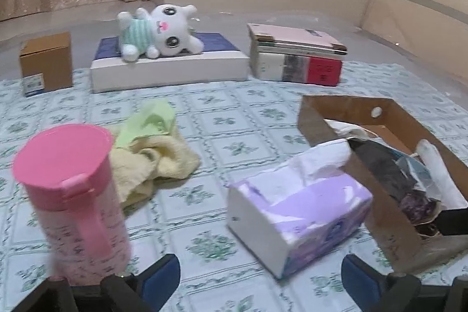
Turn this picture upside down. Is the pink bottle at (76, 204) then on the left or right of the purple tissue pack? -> Right
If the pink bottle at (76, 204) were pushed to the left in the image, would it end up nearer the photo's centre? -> No
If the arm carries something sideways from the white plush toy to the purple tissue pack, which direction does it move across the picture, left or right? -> Right
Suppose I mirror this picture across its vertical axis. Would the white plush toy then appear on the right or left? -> Right
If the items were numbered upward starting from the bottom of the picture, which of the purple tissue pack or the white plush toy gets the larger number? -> The white plush toy
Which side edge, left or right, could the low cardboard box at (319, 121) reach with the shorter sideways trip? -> Right
